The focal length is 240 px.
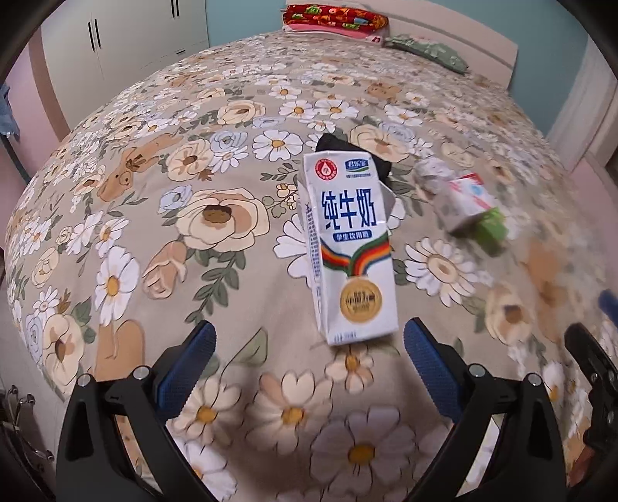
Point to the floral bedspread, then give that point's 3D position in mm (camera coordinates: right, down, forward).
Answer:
[216, 216], at (-92, -39, 214)

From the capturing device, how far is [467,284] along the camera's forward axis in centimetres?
19.2

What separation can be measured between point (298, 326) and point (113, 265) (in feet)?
0.645

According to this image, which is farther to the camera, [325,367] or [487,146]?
[487,146]

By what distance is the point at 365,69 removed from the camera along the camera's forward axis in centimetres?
56.0

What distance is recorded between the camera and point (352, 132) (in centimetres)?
30.9

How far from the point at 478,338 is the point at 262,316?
184 millimetres

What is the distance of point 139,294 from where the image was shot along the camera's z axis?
0.164m

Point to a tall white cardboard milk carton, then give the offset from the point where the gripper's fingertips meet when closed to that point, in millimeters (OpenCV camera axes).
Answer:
[350, 251], offset (23, -38, 12)

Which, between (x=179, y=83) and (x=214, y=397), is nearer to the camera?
(x=214, y=397)

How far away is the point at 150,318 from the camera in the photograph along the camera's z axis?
0.155 metres

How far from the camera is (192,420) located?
0.396ft

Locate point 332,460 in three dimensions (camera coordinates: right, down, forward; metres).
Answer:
(0.014, 0.138, 0.116)

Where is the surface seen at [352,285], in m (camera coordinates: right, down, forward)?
(0.024, 0.018, 0.141)

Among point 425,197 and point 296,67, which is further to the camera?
point 296,67

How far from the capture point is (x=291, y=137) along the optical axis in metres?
0.288

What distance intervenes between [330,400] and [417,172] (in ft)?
0.846

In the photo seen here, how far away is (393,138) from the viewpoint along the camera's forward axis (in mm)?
315

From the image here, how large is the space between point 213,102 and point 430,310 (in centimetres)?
49.3
